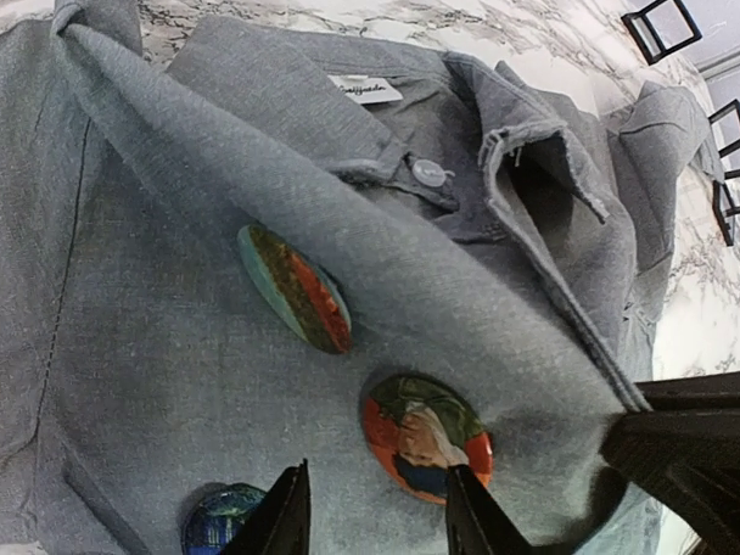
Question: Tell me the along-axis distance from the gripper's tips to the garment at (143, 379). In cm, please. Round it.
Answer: 3 cm

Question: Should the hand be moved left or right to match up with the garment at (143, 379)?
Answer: left

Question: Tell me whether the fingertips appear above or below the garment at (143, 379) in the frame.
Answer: below

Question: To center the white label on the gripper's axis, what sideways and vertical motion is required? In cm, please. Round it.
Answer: left by 1 cm and up by 9 cm

